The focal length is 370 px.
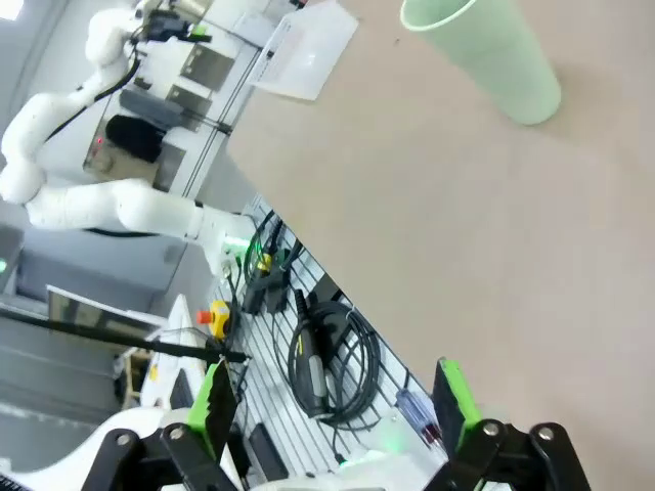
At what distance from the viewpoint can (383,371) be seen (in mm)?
560

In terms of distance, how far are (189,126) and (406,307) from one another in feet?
13.39

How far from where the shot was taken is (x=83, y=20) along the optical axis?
2706 millimetres

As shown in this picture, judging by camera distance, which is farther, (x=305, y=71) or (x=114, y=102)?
(x=114, y=102)

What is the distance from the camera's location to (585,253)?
0.25m

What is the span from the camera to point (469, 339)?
0.31m

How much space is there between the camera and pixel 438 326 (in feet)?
1.12

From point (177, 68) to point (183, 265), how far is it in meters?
2.24

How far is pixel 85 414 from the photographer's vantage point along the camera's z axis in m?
2.76

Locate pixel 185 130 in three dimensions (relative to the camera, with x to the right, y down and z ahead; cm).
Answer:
(-161.2, -144.1, 378.5)

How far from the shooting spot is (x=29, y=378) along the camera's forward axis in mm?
2633

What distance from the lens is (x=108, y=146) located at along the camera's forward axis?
3398 millimetres

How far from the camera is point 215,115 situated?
3866 millimetres

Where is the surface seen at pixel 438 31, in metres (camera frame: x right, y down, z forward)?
(0.076, -0.158, 0.216)

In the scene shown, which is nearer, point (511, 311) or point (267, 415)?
point (511, 311)

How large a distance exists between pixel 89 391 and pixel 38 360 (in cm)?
67.9

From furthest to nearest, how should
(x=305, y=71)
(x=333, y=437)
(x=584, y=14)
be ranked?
(x=305, y=71), (x=333, y=437), (x=584, y=14)

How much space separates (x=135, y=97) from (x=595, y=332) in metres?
4.18

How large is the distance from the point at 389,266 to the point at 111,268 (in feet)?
15.53

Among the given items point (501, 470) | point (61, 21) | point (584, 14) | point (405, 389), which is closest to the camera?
point (501, 470)

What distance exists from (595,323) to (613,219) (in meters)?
0.09

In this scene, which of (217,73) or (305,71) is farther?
(217,73)

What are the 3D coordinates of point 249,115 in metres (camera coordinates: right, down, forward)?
(-0.225, -0.405, 0.976)
